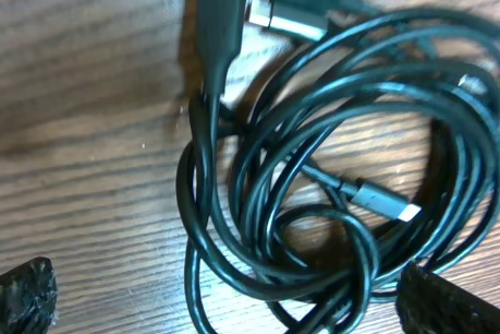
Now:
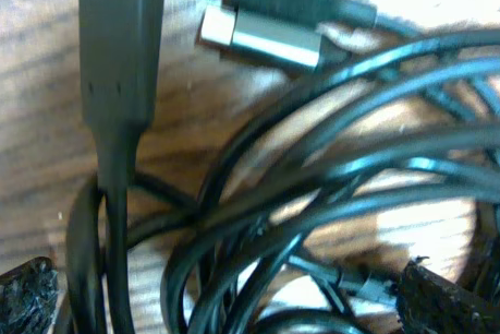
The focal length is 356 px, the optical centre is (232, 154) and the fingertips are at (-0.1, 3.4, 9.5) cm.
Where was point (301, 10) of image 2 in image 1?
[315, 2]
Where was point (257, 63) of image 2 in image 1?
[281, 37]
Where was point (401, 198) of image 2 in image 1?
[390, 107]
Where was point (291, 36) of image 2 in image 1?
[309, 19]
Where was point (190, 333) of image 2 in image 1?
[244, 208]
